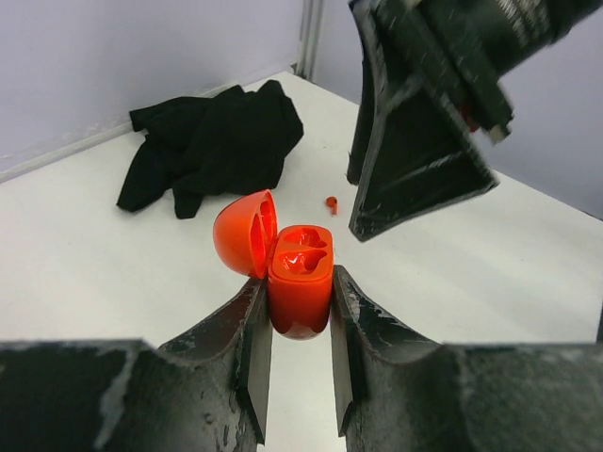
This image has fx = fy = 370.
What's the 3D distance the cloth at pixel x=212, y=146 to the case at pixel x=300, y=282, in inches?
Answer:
16.0 in
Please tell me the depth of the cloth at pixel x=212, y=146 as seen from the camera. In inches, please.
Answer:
18.8 in
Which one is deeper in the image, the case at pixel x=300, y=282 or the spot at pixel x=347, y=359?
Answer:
The case at pixel x=300, y=282
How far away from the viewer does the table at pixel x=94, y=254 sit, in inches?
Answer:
16.5 in
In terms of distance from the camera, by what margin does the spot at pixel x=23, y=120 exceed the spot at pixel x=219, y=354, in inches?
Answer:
15.8 in
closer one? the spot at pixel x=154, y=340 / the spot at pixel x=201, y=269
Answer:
The spot at pixel x=154, y=340
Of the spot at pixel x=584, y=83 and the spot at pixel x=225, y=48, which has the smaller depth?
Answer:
The spot at pixel x=584, y=83
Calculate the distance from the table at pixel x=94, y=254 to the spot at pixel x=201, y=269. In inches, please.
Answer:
4.9 in
